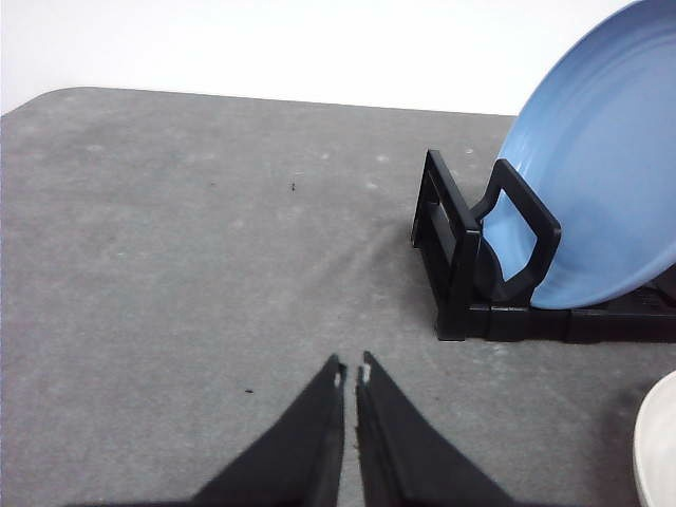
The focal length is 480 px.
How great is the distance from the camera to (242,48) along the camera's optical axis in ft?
2.11

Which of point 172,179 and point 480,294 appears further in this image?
point 172,179

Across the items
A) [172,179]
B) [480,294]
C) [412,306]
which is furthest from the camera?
[172,179]

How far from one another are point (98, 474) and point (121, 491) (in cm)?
1.5

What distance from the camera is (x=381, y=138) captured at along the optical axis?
0.59 m

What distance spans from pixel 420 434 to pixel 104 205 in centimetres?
39.7

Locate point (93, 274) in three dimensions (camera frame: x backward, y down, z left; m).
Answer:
(-0.330, 0.015, 0.176)

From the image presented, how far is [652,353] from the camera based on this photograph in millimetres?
302

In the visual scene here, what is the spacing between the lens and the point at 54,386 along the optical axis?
0.820ft

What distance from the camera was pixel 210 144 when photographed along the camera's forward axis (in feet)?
1.75

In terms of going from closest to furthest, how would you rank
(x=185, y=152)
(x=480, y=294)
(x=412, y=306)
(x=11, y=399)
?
(x=11, y=399), (x=480, y=294), (x=412, y=306), (x=185, y=152)

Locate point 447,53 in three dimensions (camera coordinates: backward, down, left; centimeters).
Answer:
(-65.3, -27.0, -13.0)

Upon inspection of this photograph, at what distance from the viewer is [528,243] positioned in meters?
0.33

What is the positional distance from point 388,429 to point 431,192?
293 mm

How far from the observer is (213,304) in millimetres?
312

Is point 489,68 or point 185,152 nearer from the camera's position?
point 185,152

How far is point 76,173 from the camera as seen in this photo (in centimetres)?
45.1

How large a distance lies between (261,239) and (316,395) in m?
0.29

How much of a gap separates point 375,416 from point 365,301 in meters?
0.23

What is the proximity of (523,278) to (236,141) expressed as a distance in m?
0.38

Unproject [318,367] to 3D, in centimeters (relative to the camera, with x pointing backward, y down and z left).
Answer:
(-27.3, 6.5, 1.9)

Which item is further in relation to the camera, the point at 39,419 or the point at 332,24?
the point at 332,24

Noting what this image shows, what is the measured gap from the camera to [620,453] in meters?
0.24
